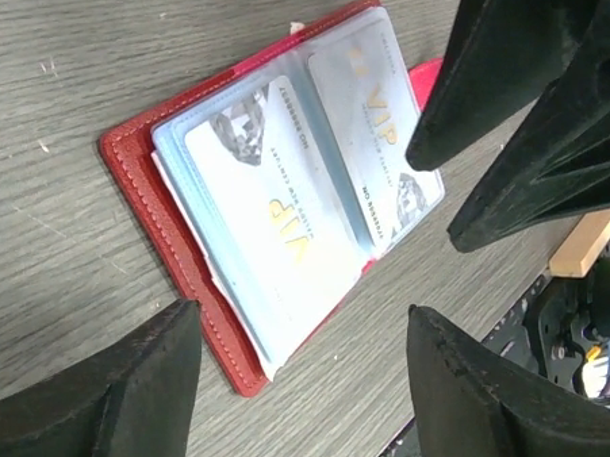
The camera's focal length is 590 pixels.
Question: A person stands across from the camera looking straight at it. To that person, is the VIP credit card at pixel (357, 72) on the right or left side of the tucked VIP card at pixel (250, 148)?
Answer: Left.

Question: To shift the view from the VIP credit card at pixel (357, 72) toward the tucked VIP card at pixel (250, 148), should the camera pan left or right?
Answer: Left.

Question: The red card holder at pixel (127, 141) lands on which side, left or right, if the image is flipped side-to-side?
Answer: Right.

